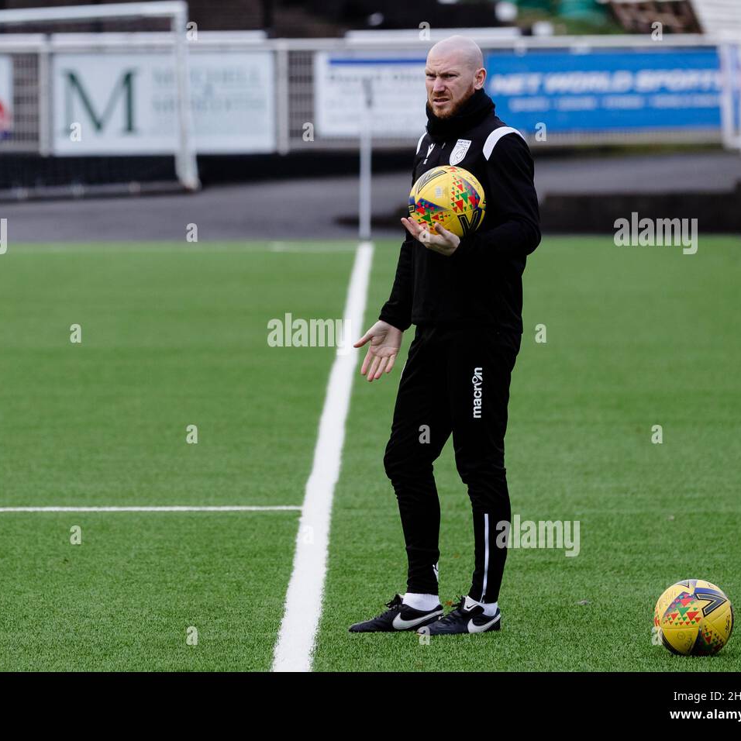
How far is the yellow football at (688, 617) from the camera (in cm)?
587.9
